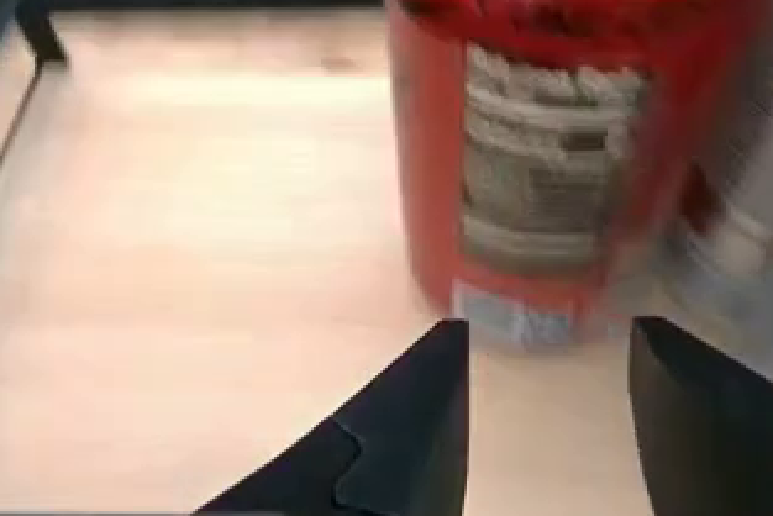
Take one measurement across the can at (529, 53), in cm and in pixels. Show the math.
True size ≈ 5.9 cm
Edge pixels: (391, 53), (742, 53)
Size in the image = 742 - 391 = 351 px
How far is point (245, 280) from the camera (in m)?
0.223
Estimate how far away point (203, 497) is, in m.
0.189
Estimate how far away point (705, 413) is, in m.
0.079
